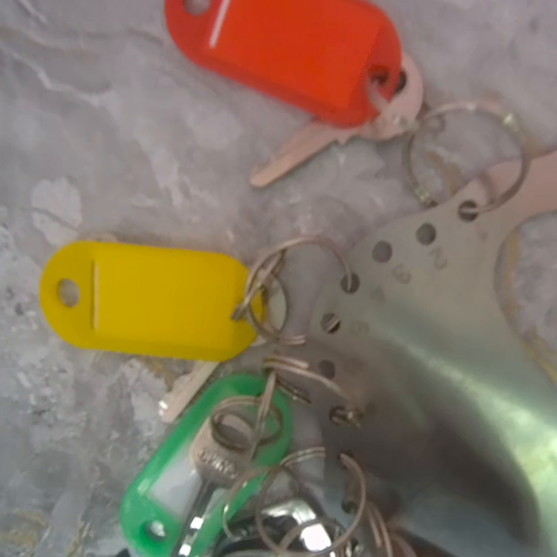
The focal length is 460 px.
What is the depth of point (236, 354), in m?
0.101
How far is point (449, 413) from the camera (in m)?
0.105
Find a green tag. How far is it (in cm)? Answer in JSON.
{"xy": [170, 477], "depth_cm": 10.5}
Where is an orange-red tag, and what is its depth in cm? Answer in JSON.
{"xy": [284, 33], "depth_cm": 9.0}
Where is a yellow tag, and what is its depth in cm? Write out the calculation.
Position in the image: (152, 300)
Edges: (40, 290), (234, 309)
Size in pixels = √((234 − 40)² + (309 − 290)²) = 195 px
True size ≈ 4.3 cm
Distance = focal length × true size / size in pixels = 460 × 4.3 / 195 = 10.1 cm
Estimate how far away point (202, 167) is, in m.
0.099
